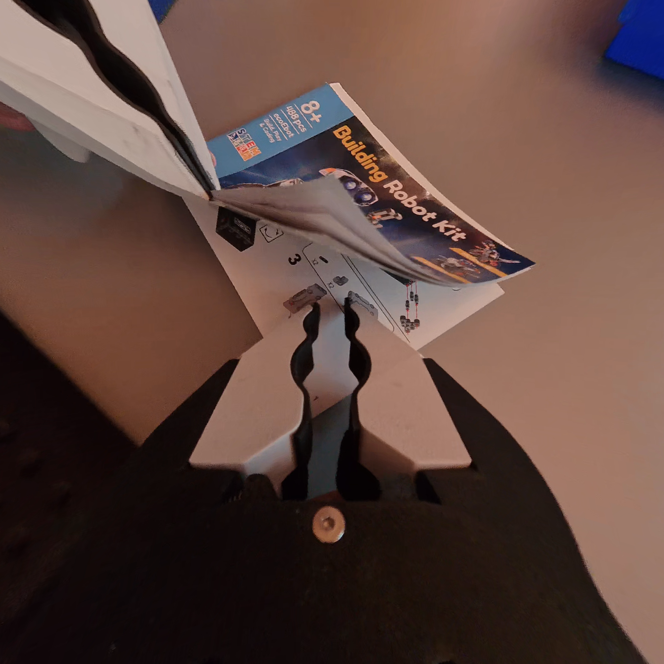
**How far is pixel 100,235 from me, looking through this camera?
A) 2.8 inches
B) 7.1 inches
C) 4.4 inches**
B)

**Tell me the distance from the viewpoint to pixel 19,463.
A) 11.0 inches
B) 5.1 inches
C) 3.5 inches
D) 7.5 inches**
B)

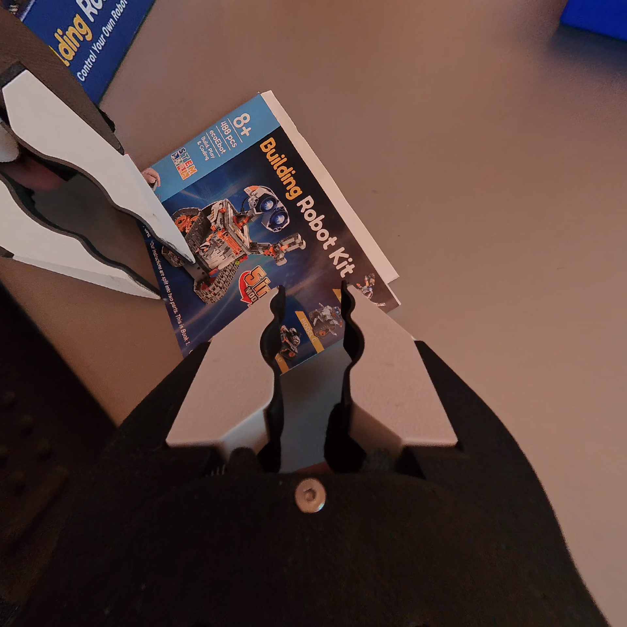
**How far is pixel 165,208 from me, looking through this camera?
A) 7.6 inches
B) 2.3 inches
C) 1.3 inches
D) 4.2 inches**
A)

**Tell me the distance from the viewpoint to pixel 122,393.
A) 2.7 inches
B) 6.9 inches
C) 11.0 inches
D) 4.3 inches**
B)

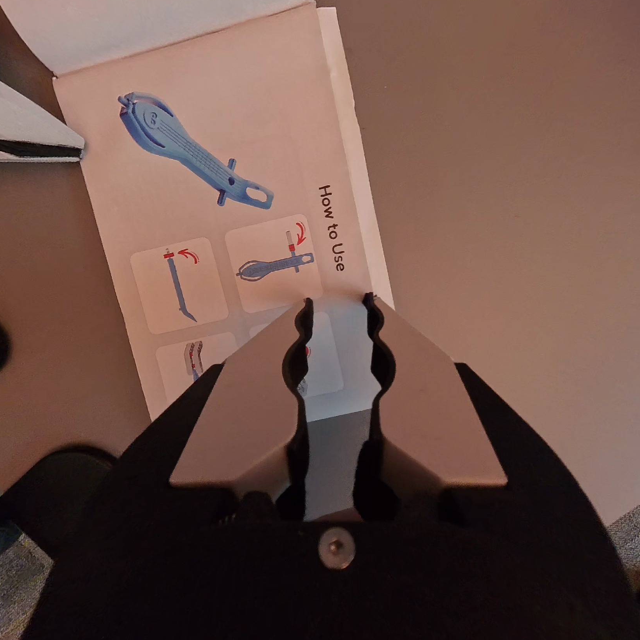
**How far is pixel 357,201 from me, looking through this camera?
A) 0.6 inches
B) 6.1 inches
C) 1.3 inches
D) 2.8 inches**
B)

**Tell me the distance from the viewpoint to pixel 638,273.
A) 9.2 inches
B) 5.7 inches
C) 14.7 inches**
B)

